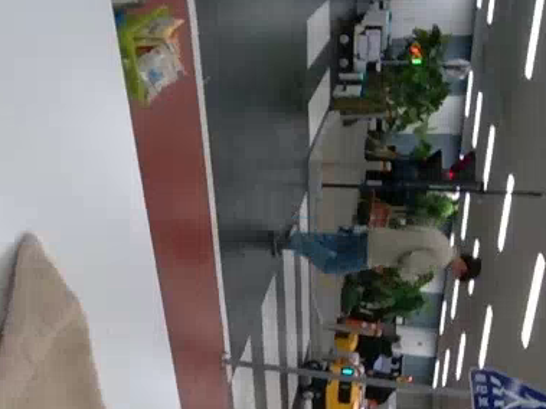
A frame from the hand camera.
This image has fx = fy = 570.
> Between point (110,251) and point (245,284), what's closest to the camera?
point (110,251)
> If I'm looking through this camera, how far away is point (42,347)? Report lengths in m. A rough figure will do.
0.4
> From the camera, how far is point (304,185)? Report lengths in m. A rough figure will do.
6.9
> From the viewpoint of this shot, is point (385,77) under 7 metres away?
no
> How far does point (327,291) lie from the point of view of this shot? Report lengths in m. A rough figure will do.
8.8
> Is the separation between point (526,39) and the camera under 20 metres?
yes
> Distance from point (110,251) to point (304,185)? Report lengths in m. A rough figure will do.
6.4
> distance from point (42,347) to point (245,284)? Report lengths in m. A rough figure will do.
4.0
